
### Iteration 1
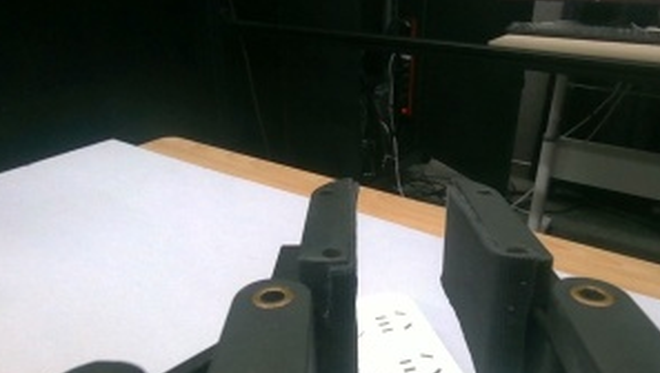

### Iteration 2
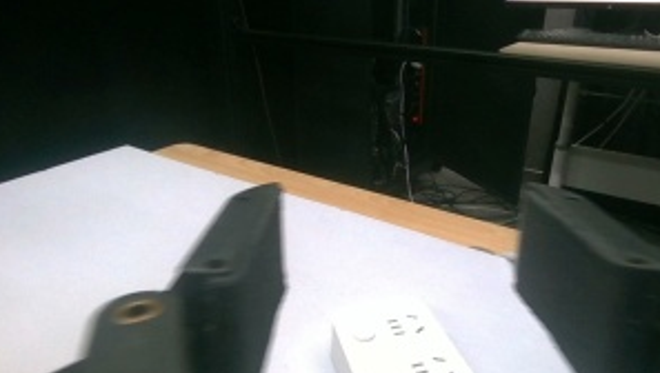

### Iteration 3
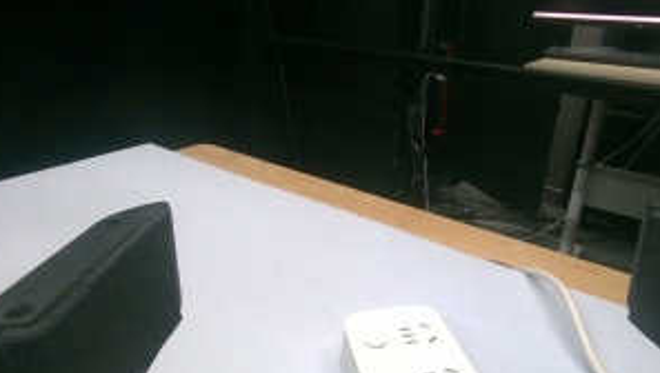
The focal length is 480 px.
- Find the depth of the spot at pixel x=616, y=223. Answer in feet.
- 6.5 feet
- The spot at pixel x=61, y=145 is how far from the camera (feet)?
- 3.8 feet
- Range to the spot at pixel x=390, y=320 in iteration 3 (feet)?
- 1.1 feet
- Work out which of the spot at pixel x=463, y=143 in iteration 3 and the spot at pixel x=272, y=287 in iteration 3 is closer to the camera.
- the spot at pixel x=272, y=287 in iteration 3
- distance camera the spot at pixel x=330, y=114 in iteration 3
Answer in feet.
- 5.8 feet
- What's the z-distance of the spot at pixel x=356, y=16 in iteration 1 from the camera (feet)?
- 5.5 feet
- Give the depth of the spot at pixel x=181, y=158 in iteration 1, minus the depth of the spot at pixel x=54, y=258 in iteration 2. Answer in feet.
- 0.9 feet
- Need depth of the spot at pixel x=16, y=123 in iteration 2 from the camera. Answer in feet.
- 3.6 feet
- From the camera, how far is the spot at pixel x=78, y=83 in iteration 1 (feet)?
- 4.0 feet
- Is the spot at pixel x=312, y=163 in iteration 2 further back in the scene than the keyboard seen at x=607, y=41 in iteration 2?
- yes
